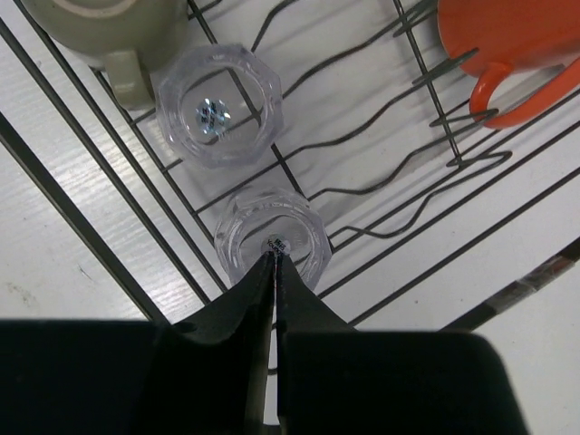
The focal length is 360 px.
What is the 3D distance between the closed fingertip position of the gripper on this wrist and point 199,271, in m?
0.11

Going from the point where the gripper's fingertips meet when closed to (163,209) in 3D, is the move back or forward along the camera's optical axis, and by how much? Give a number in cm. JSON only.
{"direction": "forward", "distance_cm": 7.5}

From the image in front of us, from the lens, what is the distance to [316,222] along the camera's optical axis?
17.0 cm

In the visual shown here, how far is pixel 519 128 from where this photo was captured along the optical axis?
0.919 ft

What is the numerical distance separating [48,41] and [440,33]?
22.8cm

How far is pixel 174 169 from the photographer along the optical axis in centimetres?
22.2

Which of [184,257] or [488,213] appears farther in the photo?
[488,213]

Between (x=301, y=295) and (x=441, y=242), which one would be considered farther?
(x=441, y=242)

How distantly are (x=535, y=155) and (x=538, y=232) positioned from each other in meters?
0.07

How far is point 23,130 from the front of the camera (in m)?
0.20

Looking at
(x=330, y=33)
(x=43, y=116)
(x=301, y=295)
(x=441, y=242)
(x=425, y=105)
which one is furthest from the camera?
(x=441, y=242)

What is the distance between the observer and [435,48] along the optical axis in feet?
0.81

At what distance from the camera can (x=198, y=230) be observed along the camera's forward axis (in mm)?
235

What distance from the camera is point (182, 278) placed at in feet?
0.79

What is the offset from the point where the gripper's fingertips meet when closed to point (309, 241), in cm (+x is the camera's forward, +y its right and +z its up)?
(2.0, 1.6, 0.7)

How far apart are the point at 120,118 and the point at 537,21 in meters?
0.23

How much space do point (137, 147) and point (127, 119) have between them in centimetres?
1.7

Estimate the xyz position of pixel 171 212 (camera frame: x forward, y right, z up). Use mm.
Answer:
(227, -75, 5)

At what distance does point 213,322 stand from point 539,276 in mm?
164

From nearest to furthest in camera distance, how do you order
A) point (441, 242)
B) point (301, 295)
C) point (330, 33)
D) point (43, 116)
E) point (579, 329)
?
point (301, 295) → point (43, 116) → point (330, 33) → point (441, 242) → point (579, 329)

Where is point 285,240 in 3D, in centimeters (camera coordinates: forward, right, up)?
(16.9, -0.1, -1.0)

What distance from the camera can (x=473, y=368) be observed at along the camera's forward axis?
32 mm

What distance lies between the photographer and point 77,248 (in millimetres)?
220

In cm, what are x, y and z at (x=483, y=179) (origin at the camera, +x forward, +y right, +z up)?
(28.3, 15.6, 3.2)

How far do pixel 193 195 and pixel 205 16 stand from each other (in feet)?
0.35

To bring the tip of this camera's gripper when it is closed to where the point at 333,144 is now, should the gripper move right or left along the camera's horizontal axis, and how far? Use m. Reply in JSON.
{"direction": "right", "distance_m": 0.036}

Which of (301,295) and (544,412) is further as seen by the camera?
(544,412)
